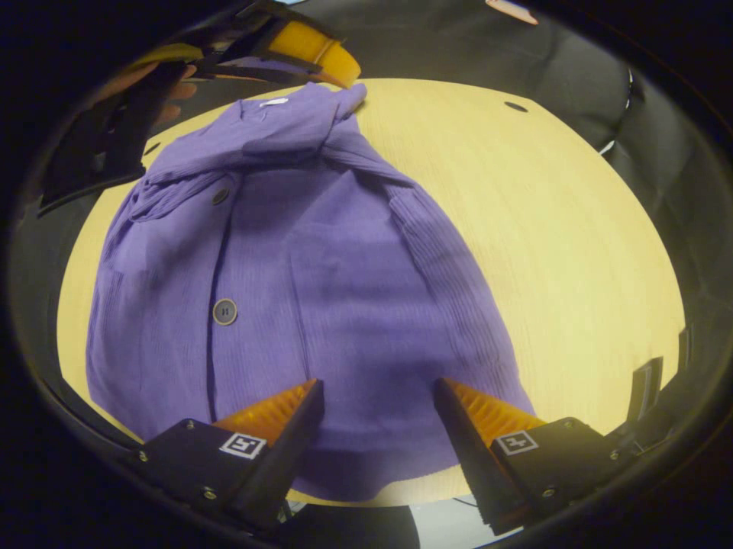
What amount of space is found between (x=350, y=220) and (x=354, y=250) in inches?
1.21

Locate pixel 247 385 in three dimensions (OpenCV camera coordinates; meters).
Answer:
(-0.081, 0.083, 0.133)

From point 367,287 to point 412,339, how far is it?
0.048 m

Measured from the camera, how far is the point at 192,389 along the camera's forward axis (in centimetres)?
12.4

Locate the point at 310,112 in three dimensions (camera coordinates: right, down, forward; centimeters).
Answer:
(-8.1, -25.5, 26.1)

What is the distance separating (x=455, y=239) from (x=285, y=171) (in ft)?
0.568

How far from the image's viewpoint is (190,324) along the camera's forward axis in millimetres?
146

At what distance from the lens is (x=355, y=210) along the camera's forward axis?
0.187 m

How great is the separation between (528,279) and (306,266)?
0.548 ft

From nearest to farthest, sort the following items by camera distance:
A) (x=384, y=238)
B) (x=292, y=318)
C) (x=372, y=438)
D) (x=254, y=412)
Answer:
(x=254, y=412)
(x=372, y=438)
(x=292, y=318)
(x=384, y=238)

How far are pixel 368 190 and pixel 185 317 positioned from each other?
0.190m

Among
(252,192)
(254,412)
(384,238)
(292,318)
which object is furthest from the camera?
(252,192)

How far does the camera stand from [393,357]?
0.138 meters

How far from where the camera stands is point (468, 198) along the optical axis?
195 mm

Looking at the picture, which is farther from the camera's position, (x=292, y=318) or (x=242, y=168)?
(x=242, y=168)

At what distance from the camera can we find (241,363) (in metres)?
0.140

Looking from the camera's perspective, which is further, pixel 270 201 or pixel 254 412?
pixel 270 201

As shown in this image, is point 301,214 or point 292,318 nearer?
point 292,318

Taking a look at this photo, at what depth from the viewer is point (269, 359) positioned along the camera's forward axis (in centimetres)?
14.1

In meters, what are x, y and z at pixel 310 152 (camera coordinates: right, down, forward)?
(-0.056, -0.135, 0.207)

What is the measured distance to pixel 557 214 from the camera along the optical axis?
0.614 ft

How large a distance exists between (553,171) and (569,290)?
0.650ft

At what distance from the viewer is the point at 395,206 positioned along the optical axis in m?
0.166
